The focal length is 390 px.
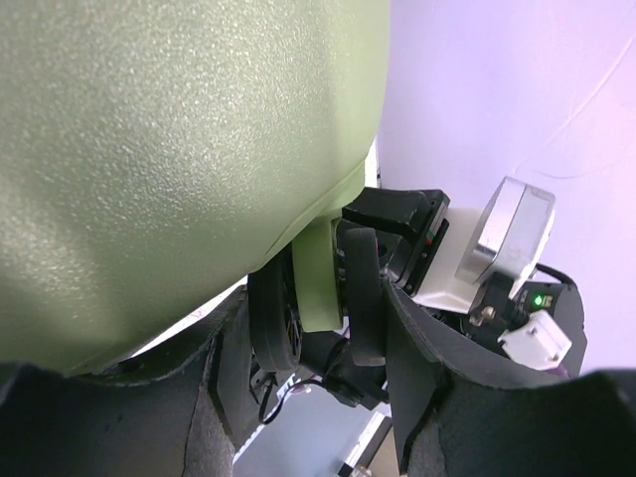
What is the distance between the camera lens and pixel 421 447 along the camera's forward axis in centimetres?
8.1

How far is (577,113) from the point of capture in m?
0.470

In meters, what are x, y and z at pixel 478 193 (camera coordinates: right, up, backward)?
(0.245, 0.074, -0.614)

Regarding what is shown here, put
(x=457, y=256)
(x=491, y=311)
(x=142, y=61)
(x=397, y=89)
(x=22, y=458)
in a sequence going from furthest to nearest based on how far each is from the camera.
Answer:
(x=397, y=89) > (x=457, y=256) > (x=491, y=311) > (x=142, y=61) > (x=22, y=458)

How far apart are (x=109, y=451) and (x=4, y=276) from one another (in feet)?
0.109

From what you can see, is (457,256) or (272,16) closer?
(272,16)

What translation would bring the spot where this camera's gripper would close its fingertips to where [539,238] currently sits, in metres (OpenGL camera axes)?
(0.090, 0.020, -0.009)

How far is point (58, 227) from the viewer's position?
0.206ft

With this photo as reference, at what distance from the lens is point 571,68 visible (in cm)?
44.7

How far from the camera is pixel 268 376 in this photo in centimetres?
50.5

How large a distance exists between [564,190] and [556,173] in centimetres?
2.8

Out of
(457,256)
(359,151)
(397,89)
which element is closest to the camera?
(359,151)

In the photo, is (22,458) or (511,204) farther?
(511,204)

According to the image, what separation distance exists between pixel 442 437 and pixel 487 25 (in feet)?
1.746

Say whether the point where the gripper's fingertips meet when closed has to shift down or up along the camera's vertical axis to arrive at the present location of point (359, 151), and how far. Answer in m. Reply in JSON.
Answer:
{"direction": "up", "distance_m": 0.046}

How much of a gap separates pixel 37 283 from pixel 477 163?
0.603 metres

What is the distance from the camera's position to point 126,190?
6.8cm

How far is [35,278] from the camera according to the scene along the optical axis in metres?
0.063

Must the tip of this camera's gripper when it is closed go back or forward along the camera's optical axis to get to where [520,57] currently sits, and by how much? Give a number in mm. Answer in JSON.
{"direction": "forward", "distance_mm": 321}

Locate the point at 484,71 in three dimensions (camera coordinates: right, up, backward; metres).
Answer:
(0.209, 0.221, -0.503)

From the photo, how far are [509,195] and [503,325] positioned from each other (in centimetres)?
5.5

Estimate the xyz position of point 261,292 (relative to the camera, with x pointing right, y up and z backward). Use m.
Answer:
(-0.020, -0.017, -0.125)

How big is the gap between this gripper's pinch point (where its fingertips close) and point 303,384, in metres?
0.481

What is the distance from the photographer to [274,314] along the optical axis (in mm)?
124

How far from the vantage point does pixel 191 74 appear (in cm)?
6.9

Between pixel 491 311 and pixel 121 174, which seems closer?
pixel 121 174
